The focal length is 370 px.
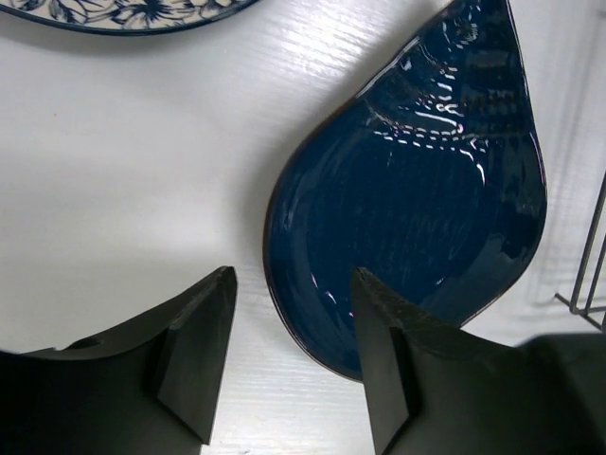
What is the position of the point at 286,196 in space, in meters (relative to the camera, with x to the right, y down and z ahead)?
(-0.009, -0.017, 0.172)

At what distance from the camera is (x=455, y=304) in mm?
217

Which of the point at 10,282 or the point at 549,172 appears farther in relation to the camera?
the point at 549,172

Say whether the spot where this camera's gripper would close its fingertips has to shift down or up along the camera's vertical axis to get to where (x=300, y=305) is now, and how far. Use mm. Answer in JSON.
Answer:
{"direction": "down", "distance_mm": 21}

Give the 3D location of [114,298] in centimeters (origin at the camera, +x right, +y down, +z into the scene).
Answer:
(-9.9, 3.4, 18.9)

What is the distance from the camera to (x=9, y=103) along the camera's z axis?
0.517 ft

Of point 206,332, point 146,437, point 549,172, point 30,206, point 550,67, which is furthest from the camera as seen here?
point 549,172

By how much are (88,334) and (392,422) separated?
0.562ft

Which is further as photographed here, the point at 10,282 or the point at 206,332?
the point at 10,282

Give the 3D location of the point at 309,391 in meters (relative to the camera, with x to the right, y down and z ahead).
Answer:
(0.002, 0.101, 0.236)

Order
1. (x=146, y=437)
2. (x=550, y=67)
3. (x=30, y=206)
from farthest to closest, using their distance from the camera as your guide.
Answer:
(x=550, y=67) > (x=30, y=206) > (x=146, y=437)

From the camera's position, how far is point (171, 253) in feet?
0.629

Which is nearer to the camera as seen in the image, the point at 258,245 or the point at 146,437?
the point at 146,437

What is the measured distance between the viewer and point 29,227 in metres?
0.171

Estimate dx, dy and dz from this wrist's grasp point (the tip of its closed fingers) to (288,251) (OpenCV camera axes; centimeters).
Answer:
(-0.3, -0.7, 3.3)

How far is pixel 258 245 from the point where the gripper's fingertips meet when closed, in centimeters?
5.8

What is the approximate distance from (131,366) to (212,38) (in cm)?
15.6

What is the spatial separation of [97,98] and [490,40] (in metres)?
0.184

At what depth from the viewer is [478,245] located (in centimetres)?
21.5

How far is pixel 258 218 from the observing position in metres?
0.199

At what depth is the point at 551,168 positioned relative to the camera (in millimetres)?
240

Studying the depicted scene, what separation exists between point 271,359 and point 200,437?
0.122m

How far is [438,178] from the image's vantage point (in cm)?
20.2

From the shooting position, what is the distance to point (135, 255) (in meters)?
0.187

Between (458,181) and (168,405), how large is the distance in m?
0.182

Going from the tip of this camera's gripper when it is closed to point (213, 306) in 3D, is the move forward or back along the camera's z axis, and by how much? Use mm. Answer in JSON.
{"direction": "back", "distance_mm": 32}

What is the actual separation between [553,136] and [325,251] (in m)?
0.169
